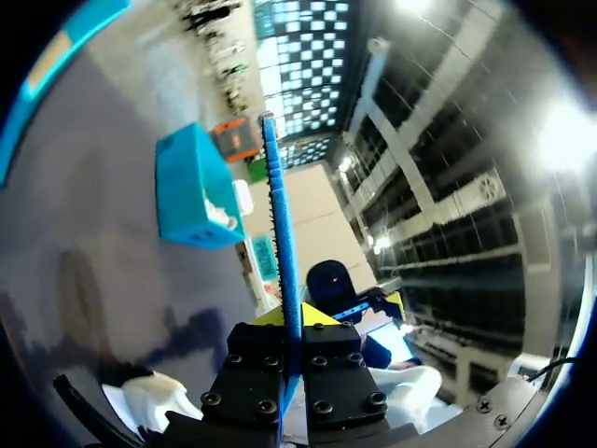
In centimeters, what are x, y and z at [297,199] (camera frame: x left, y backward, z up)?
(-0.3, -272.8, 40.8)

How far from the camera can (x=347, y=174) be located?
858.1 cm

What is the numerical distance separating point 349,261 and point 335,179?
698.9 cm

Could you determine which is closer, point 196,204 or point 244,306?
point 196,204

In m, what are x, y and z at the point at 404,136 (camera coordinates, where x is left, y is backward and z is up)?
(-3.440, -5.141, 2.939)

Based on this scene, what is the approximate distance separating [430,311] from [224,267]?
305.33 inches

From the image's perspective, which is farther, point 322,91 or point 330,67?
point 322,91

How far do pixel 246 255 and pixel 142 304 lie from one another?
1.578 metres

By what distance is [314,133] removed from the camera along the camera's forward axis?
26.297 ft

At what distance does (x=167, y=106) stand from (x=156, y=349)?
75.2 cm

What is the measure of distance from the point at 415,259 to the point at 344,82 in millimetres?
7297

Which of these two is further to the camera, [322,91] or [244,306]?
[322,91]

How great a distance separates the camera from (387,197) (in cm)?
694.2

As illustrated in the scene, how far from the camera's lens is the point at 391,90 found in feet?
15.673

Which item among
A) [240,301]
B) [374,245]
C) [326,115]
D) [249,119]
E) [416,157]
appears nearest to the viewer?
[240,301]

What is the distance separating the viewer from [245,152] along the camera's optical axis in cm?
355.8

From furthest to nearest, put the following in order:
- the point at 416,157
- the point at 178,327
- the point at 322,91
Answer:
1. the point at 322,91
2. the point at 416,157
3. the point at 178,327

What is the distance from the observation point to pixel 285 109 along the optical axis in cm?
660.8

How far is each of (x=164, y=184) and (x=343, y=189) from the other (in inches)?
344.08

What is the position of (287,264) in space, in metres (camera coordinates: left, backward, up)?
(0.004, -0.081, -0.015)

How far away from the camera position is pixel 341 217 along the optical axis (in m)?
2.588

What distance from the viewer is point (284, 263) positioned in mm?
81

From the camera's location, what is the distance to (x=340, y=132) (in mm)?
8207
